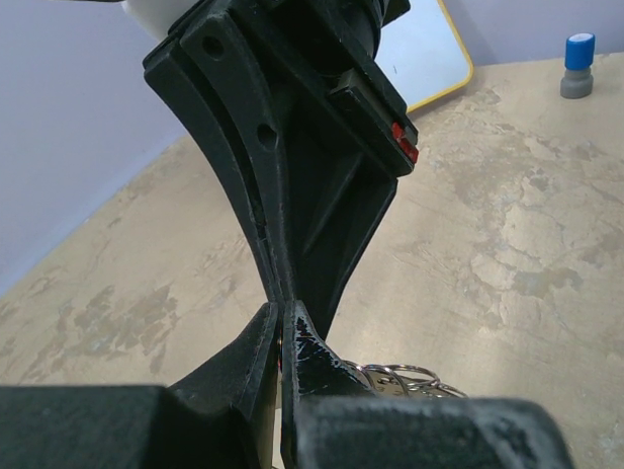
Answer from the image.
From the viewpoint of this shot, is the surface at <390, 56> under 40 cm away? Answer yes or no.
no
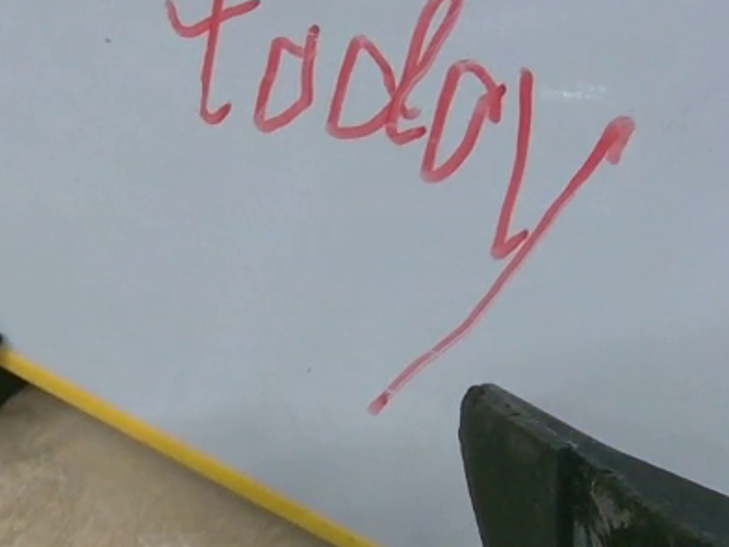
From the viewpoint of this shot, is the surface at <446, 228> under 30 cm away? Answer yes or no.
yes
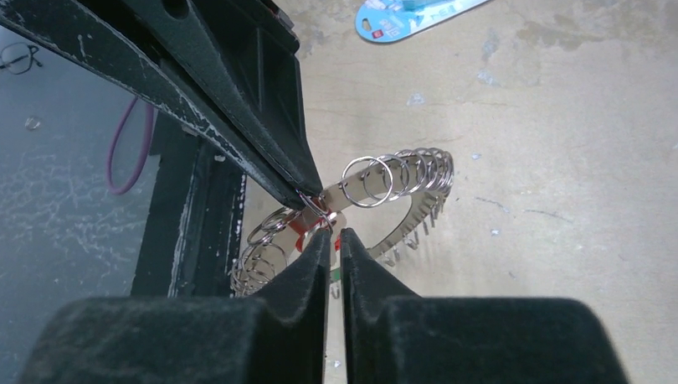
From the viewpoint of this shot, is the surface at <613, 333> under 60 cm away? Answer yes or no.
yes
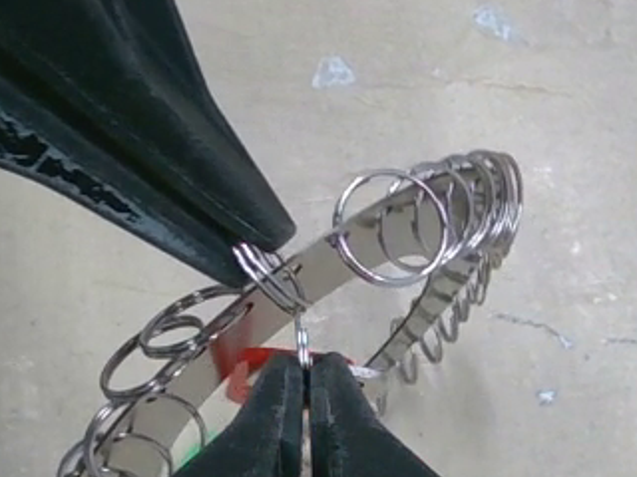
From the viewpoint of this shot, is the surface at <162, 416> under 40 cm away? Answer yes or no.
yes
